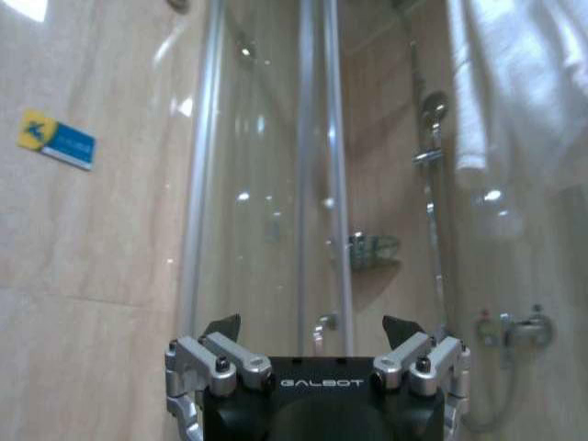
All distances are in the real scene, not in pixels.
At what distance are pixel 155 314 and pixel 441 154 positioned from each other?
112.8 centimetres

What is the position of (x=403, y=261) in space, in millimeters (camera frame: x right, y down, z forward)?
(437, 116, 1249)

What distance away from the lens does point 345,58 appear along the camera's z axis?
167.8cm

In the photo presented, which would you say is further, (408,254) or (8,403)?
(408,254)

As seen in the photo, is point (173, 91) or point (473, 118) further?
point (173, 91)

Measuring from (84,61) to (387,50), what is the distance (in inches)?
52.76

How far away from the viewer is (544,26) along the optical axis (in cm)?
40.3

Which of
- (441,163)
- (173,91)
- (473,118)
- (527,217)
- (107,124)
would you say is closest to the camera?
(473,118)

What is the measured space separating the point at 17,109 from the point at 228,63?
1.745ft

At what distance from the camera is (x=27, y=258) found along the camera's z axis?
549 mm

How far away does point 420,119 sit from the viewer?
132.9 cm

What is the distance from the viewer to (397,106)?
142.6cm

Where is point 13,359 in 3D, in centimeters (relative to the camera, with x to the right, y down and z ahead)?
(-49.5, 17.6, 51.4)

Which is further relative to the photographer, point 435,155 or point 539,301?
point 435,155

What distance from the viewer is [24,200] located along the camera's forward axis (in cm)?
56.1

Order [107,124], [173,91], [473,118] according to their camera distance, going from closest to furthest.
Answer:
[473,118] → [107,124] → [173,91]

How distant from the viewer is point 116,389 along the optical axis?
61.4 centimetres

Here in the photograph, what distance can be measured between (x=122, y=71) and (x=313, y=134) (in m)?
0.522

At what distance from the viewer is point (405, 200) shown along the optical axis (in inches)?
51.06

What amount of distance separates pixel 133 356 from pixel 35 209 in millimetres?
289

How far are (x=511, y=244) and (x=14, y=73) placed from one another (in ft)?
4.523

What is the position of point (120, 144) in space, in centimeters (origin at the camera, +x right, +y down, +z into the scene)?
(-42.4, -14.2, 70.7)

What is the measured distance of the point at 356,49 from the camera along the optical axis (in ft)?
5.554
